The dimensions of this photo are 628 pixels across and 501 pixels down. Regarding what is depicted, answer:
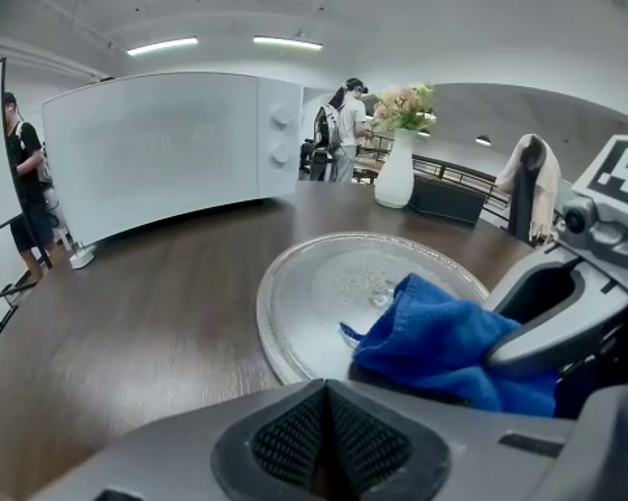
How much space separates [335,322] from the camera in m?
0.153

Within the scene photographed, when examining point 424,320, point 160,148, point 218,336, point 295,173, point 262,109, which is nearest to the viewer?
point 424,320

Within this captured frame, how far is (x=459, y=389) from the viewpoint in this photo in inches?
3.23

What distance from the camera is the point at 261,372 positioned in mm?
115

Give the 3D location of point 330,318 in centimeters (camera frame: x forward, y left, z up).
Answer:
(15.7, -1.3, -5.6)

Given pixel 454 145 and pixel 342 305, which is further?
pixel 454 145

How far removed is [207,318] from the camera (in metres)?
0.154

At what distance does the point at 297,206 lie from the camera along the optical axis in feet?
1.458

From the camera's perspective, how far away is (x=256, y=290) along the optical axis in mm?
190

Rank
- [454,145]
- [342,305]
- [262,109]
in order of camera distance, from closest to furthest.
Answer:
[342,305] → [262,109] → [454,145]

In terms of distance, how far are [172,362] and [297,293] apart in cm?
12.0

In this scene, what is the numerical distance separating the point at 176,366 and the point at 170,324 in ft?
0.148

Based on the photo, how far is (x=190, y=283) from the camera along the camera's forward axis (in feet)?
0.637

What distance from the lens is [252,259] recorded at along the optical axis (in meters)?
0.240

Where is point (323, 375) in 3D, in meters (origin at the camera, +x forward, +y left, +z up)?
(0.111, -0.006, -0.081)

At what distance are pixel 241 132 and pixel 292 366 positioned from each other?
391mm

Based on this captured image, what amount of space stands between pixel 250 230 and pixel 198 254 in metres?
0.094

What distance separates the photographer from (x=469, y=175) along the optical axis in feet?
7.129

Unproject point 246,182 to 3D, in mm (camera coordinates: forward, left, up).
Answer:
(390, 135, 140)

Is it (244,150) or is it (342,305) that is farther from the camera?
(244,150)

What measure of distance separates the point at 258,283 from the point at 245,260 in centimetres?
4.9

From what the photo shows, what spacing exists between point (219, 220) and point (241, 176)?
0.100 meters

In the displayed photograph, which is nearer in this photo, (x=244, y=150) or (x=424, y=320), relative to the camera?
(x=424, y=320)
